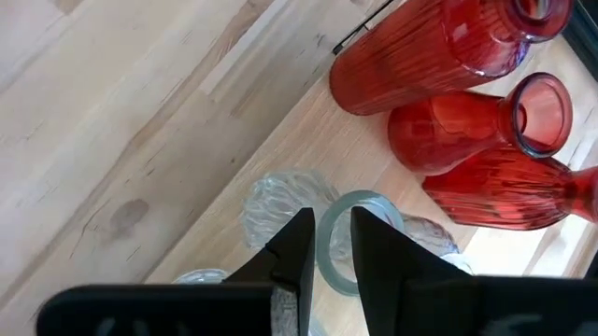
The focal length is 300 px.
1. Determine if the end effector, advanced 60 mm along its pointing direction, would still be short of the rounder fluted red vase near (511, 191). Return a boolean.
True
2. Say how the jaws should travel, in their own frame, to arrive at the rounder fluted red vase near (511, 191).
Right by 124 mm, then down by 27 mm, then forward by 82 mm.
